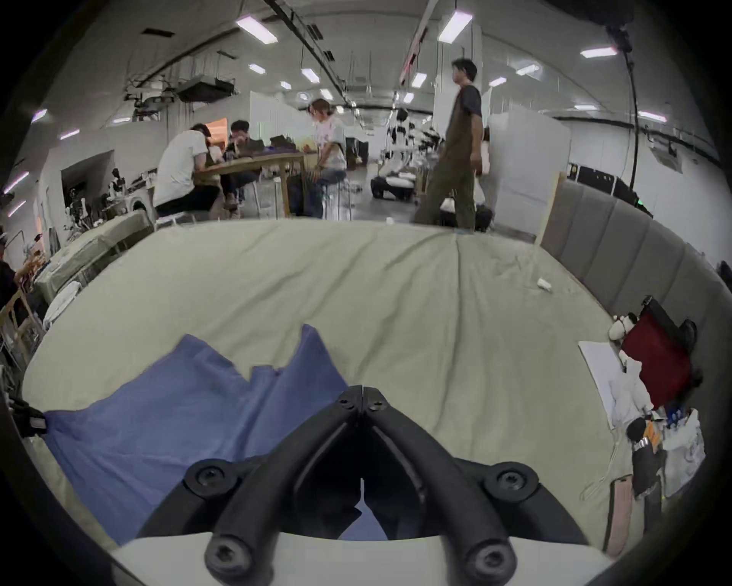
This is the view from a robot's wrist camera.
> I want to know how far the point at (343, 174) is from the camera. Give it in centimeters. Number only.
190.5
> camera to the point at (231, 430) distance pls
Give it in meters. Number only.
0.181
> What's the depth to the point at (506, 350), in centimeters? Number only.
31.8
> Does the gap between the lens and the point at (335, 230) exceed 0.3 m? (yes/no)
Yes.
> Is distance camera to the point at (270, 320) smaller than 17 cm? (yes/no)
No.
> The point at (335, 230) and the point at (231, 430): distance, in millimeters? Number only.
653
